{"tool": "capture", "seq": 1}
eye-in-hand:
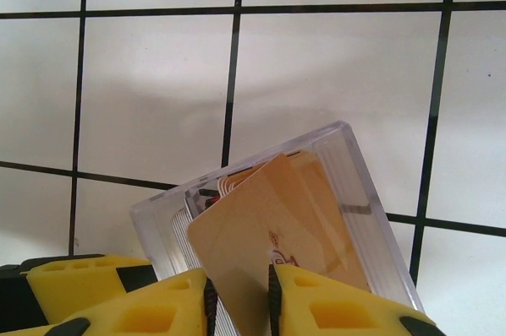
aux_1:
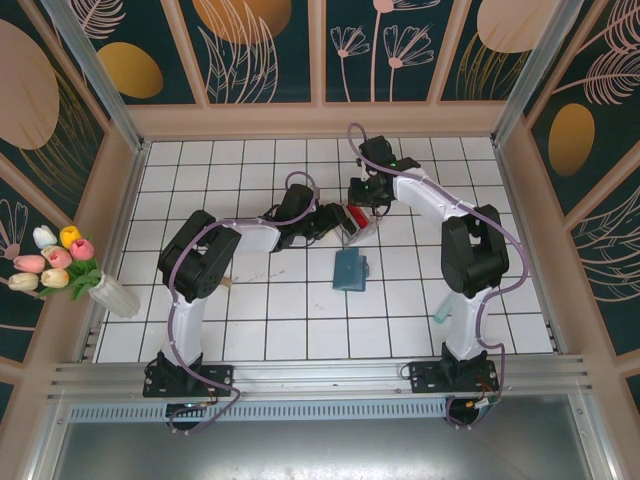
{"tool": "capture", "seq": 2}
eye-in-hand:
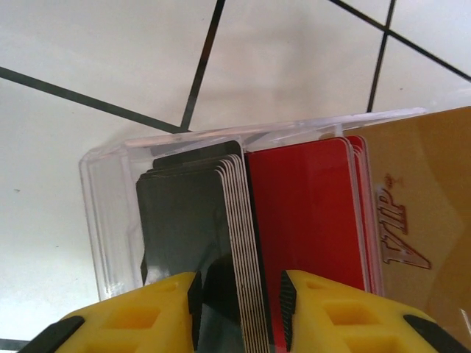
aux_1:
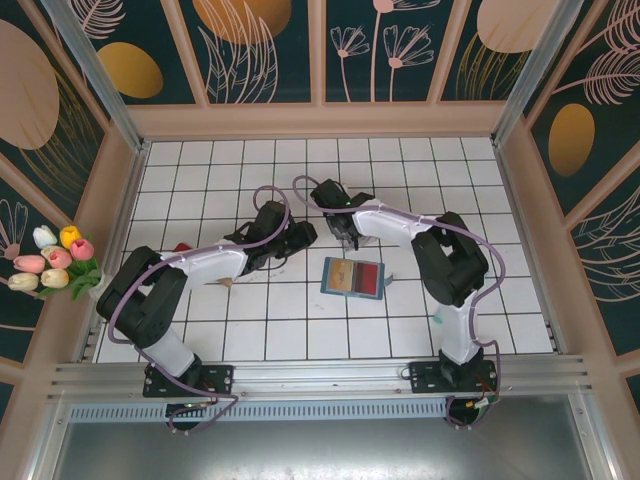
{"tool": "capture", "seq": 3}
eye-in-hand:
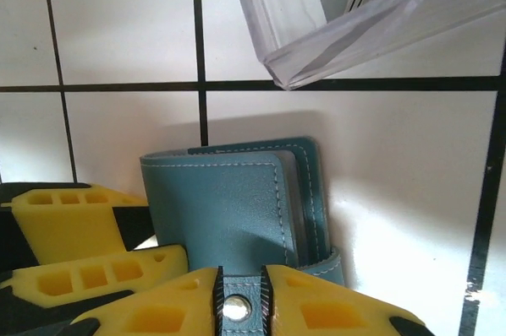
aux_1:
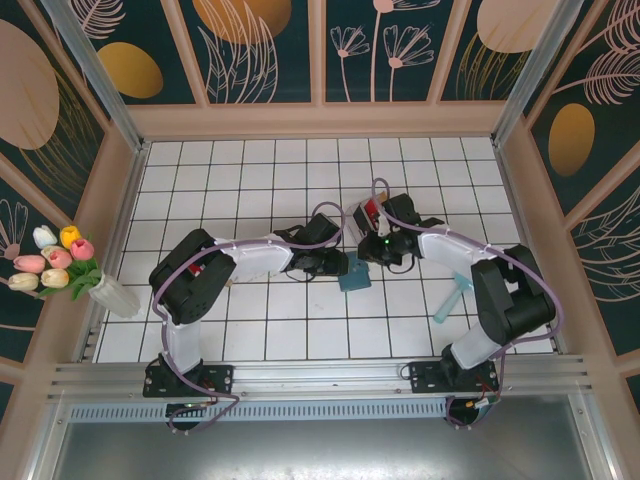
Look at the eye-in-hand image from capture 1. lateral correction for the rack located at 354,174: right 57 mm
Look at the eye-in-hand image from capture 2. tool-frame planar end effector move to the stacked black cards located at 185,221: left 19 mm / up 15 mm
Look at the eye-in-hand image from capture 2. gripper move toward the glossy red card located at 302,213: right 19 mm / up 21 mm / forward 11 mm
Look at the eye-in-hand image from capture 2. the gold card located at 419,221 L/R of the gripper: right
